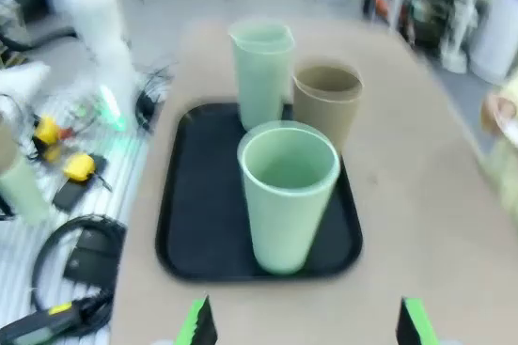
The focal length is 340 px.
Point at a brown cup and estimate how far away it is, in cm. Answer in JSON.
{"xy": [327, 86], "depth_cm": 43.3}
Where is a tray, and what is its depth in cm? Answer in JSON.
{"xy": [204, 235], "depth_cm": 42.5}
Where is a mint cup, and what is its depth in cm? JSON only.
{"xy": [271, 59], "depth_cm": 43.0}
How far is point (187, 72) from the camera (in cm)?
64.9
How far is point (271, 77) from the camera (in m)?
0.458
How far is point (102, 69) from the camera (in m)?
0.639
